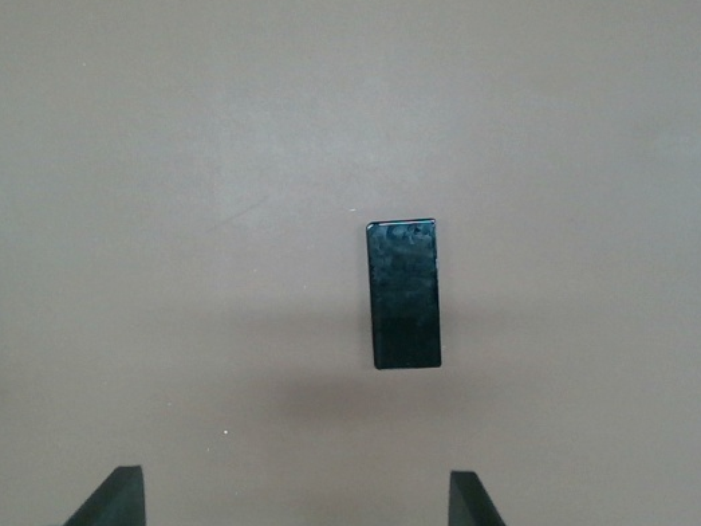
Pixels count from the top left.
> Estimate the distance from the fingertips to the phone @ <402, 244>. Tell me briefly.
Straight-line range from the fingertips to the phone @ <402, 244>: 39.6 cm.
